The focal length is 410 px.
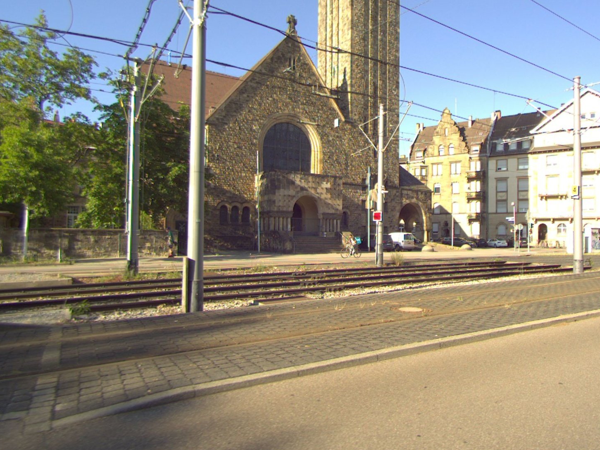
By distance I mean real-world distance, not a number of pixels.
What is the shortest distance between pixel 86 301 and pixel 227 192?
89.7ft

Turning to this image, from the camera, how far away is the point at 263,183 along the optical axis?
36.2m

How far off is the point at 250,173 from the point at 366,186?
44.1 ft

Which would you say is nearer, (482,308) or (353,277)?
(482,308)

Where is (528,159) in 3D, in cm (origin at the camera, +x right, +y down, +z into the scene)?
(3876, -1071, 6566)

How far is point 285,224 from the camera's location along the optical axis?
36.2 metres

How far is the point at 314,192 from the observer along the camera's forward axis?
122 feet

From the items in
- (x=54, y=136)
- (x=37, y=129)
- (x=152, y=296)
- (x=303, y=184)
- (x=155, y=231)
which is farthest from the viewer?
(x=303, y=184)

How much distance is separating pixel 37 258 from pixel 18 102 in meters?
7.88

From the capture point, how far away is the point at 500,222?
2690 inches

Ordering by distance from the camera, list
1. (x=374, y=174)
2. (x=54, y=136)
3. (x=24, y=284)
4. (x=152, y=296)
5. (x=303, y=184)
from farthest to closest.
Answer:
(x=374, y=174)
(x=303, y=184)
(x=54, y=136)
(x=24, y=284)
(x=152, y=296)

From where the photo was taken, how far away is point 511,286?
10.7m

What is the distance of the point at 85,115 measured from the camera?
28.4 metres

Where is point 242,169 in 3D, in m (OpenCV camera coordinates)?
(-5.14, -4.90, 37.73)

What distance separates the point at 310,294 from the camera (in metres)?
10.8

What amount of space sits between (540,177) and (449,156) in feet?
52.7

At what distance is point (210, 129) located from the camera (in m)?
36.3

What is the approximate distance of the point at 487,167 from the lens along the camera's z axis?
69633 mm

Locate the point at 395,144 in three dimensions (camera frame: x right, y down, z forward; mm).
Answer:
(11204, -8970, 46607)

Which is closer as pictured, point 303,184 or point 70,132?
point 70,132

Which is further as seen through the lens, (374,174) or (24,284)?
(374,174)

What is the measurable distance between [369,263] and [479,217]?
191ft

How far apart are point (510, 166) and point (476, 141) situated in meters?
7.82
